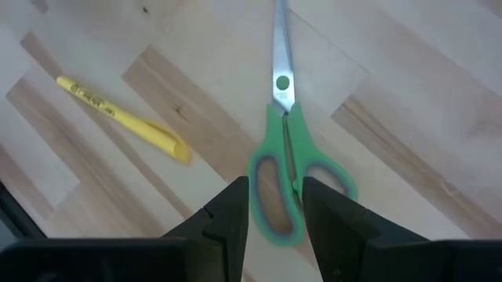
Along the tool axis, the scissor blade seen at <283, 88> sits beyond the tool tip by 102 mm.
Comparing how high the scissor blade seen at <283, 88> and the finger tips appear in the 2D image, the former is higher.
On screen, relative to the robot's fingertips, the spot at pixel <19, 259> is lower.
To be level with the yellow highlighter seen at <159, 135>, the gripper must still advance 93 mm.
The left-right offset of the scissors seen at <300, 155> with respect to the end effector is 26 mm right.
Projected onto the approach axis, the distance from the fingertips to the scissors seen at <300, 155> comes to 76 mm.
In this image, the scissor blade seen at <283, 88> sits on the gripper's right.
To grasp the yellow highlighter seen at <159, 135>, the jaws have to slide left.
